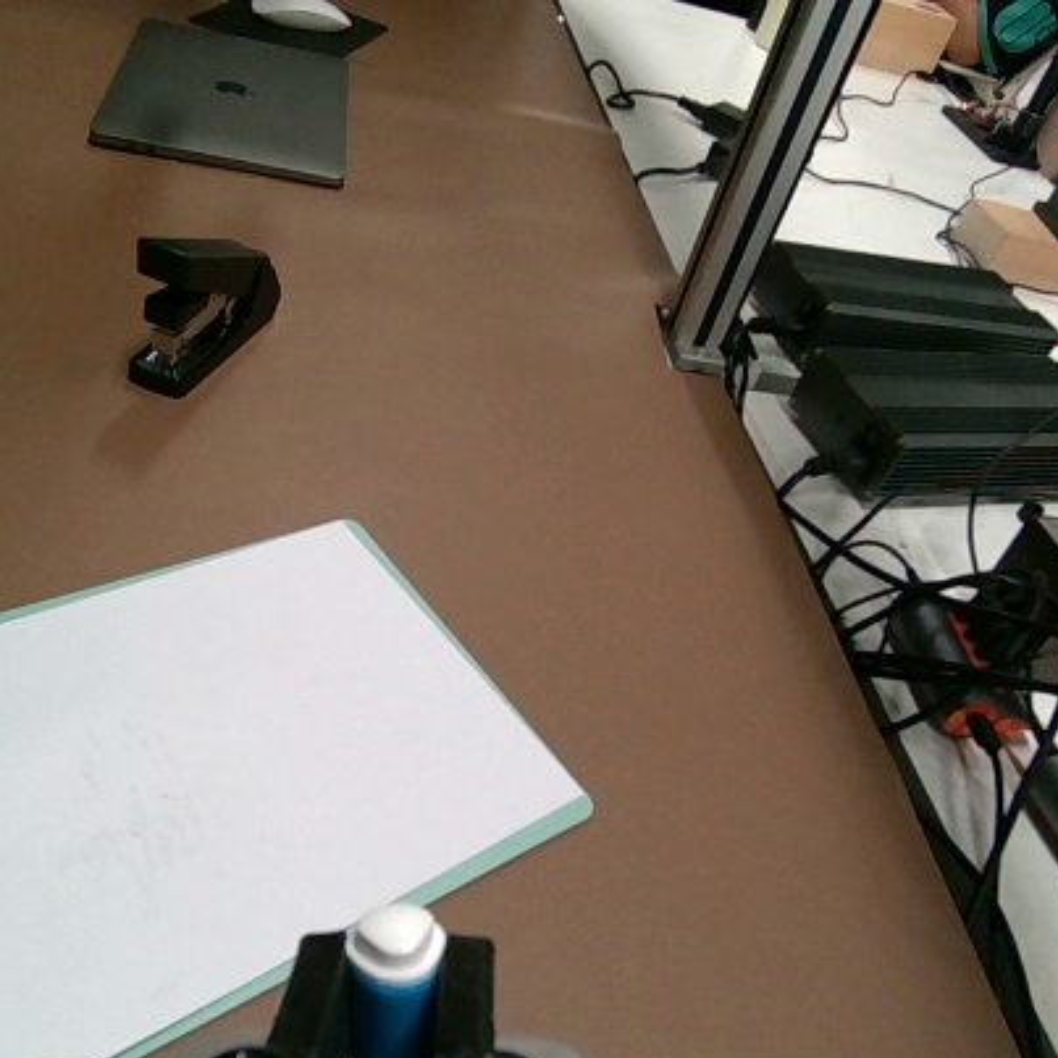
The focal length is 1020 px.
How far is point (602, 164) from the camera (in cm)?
107.3
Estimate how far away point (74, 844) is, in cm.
40.0
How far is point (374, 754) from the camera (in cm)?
46.4
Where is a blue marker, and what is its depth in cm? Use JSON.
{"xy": [395, 946], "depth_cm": 14.3}
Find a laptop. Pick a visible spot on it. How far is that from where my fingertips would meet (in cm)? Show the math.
Where the fingertips would meet: at (401, 1004), depth ≈ 16.4 cm
Laptop: at (195, 93), depth ≈ 93.0 cm
Ahead = object depth − fingertip depth = 93.0 − 16.4 = 76.6 cm
Right of the fingertips ≈ -24.1 cm
Down from the fingertips ≈ -55.9 cm
Total distance = √(ahead² + right² + down²) = √(76.6² + (-24.1)² + (-55.9)²) = 97.8 cm
